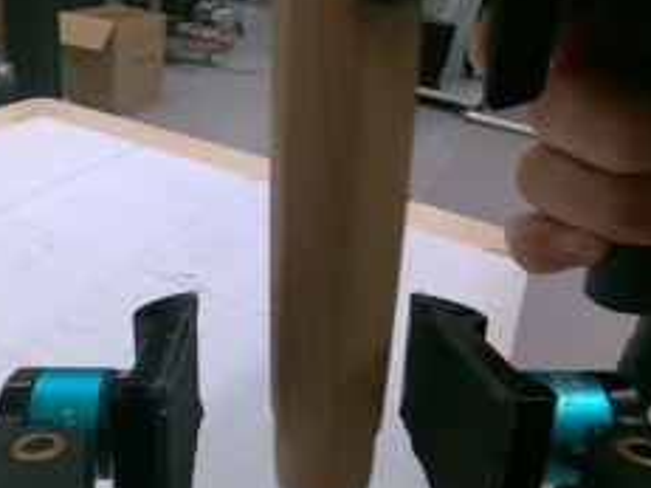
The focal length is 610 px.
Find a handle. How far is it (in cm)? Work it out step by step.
Location: (339, 260)
Opposite edges: (271, 249), (401, 249)
Size in the image = 401 − 271 = 130 px
Physical size ≈ 1.8 cm
Distance from the camera = focal length × physical size ÷ size in the image = 610 × 1.8 ÷ 130 = 8.4 cm
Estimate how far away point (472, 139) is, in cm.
284.7
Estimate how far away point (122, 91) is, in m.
2.584
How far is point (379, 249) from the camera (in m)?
0.082
